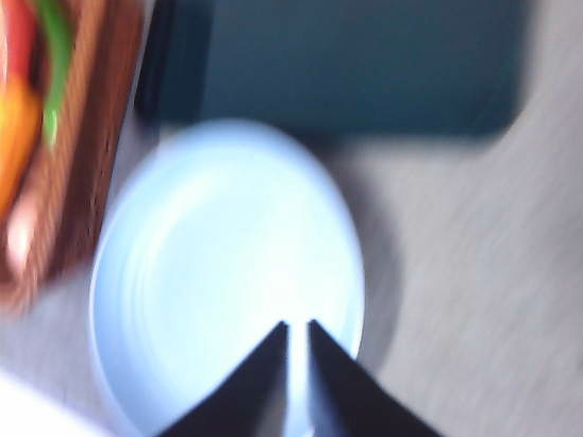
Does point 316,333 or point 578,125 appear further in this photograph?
point 578,125

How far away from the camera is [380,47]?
0.265 metres

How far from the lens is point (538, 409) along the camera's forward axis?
0.200 m

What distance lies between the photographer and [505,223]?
219mm

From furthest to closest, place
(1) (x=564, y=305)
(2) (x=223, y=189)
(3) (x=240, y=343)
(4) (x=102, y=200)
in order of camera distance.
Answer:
(4) (x=102, y=200) > (2) (x=223, y=189) > (3) (x=240, y=343) > (1) (x=564, y=305)

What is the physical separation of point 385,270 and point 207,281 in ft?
0.381

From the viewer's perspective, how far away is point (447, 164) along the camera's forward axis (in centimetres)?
23.8

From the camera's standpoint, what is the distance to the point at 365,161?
26.3cm

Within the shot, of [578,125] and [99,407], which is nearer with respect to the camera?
[578,125]

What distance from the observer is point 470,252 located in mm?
225

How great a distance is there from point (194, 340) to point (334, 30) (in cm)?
20.6

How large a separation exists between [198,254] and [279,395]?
23.0 cm

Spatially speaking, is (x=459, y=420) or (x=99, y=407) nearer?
(x=459, y=420)

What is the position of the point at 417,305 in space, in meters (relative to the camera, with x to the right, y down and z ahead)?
(0.062, 0.043, 0.234)

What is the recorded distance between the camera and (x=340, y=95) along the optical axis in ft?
0.897

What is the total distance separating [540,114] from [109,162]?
0.955ft

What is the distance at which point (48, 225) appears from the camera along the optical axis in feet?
1.016

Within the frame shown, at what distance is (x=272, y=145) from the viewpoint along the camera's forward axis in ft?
0.962

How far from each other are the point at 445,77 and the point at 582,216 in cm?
9.2

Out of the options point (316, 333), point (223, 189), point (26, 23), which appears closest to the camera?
point (316, 333)

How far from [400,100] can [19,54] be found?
1.098 feet

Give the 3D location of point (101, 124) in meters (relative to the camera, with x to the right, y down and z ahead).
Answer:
(-0.135, -0.067, 0.347)

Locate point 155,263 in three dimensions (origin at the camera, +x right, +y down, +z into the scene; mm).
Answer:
(-91, 30, 325)
